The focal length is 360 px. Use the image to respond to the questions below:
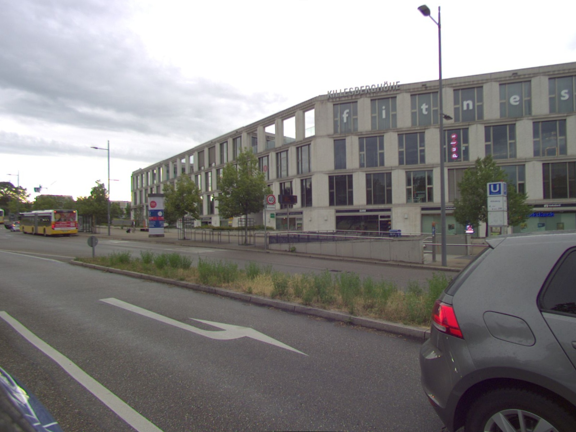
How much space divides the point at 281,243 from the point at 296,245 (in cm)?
144

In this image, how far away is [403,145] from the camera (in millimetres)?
37603

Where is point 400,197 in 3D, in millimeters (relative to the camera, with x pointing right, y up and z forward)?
(11933, 1910, 37324)

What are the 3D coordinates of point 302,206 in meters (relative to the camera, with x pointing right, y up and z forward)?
(1.84, 1.13, 43.23)

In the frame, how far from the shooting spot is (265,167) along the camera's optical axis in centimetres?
4931

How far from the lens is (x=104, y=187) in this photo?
4710 centimetres

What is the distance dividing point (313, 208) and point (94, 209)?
87.7 feet

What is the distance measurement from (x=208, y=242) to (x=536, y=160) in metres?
31.1

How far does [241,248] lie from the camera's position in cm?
2338

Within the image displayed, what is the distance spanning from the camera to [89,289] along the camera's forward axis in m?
8.37

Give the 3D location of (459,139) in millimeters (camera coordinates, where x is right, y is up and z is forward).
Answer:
(17494, 7615, 35648)

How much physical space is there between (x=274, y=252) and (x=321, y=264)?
4937 millimetres

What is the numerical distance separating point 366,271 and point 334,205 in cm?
2733

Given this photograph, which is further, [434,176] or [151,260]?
[434,176]

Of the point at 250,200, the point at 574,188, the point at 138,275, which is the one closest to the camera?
the point at 138,275

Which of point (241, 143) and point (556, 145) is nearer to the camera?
point (556, 145)

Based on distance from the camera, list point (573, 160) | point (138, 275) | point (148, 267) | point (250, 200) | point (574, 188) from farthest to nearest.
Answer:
1. point (574, 188)
2. point (573, 160)
3. point (250, 200)
4. point (148, 267)
5. point (138, 275)

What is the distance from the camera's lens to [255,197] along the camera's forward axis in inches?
993

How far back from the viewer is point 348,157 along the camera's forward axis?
39429 mm

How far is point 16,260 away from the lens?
50.6 feet

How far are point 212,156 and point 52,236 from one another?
89.0 ft

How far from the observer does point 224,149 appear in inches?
2366

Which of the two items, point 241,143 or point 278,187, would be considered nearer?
point 278,187
